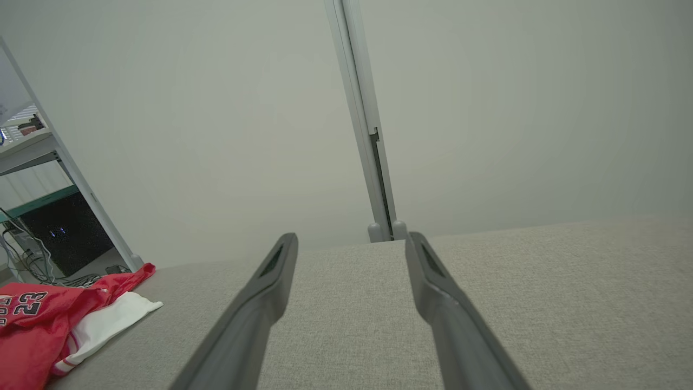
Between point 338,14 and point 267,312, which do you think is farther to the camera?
point 338,14

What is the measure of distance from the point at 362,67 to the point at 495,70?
0.962 ft

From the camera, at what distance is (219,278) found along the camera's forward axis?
44.9cm

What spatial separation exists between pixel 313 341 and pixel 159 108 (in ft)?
2.62

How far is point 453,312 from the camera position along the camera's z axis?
0.07m

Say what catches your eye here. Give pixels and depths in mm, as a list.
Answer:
- garment [48, 319]: 327 mm

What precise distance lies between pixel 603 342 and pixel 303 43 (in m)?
0.70

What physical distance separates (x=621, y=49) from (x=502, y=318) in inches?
24.90

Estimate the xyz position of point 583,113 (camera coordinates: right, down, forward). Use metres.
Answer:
(0.521, -0.176, 0.567)

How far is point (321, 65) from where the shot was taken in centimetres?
63.9

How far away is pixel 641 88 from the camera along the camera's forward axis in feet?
1.71

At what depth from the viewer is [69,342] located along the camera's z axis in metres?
0.33

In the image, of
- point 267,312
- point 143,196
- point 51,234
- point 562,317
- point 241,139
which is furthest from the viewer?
point 51,234

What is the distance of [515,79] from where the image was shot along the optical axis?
22.41 inches

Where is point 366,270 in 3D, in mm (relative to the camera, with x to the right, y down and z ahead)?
(30, 106, 371)

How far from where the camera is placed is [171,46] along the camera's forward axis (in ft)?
2.21

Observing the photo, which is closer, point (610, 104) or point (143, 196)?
point (610, 104)

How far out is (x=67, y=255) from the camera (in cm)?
136.0
